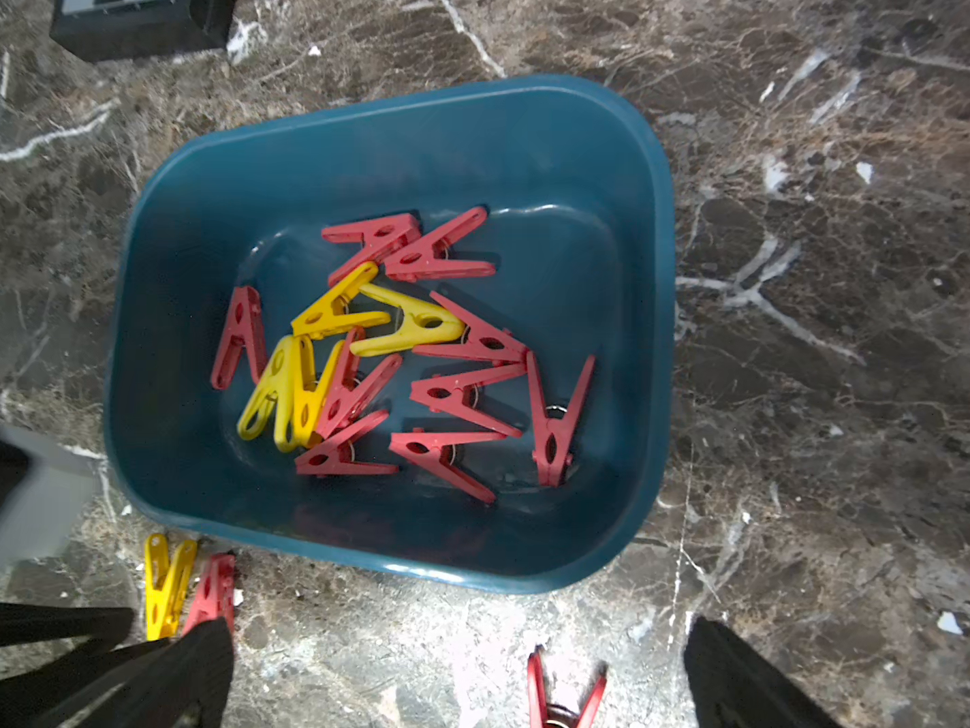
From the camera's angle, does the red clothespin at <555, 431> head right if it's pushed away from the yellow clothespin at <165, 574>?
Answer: Yes.
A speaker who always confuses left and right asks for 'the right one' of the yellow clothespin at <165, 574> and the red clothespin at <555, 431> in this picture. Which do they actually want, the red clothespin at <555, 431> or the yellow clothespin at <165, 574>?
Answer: The yellow clothespin.
